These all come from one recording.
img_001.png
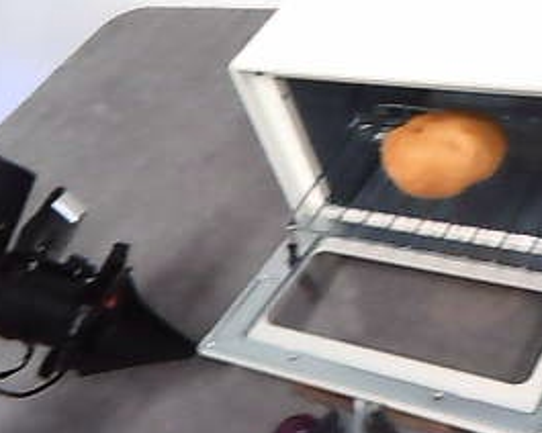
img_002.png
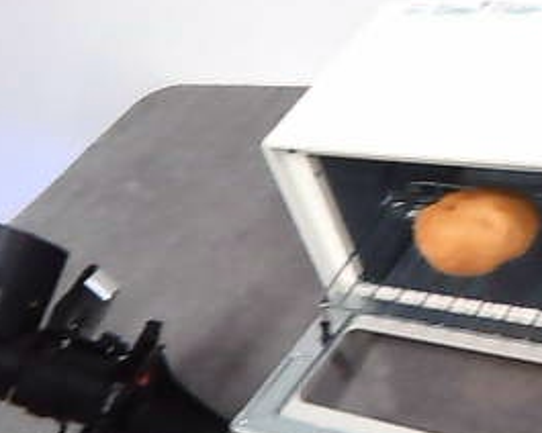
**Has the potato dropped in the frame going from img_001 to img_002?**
yes

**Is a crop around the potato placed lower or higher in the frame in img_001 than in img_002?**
higher

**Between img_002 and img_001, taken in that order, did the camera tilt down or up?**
down

